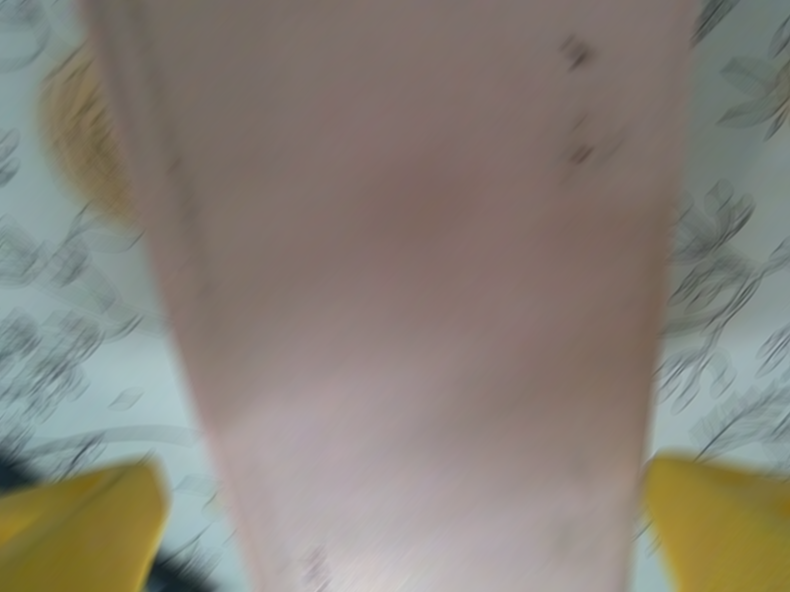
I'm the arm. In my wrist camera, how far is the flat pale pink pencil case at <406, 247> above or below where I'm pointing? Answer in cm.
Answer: 4.6 centimetres up
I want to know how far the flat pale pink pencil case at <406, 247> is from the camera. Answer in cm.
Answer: 7.8 centimetres
